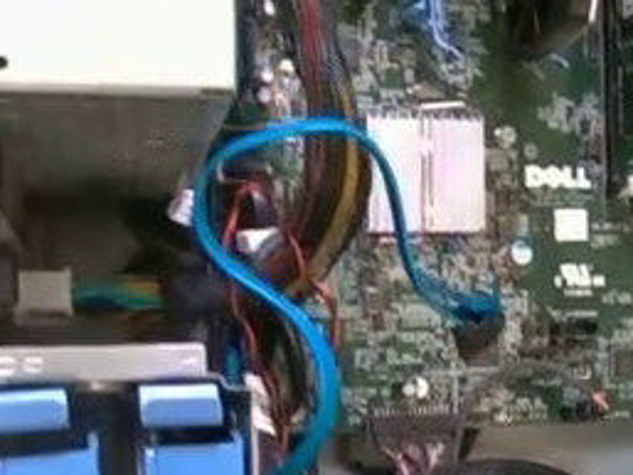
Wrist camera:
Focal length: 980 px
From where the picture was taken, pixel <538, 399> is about 36.5 centimetres away.
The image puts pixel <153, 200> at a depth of 32.6 centimetres.
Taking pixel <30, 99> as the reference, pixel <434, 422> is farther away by 14.9 centimetres.
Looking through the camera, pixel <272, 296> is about 24.3 centimetres away.
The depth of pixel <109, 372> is 19.8 centimetres.
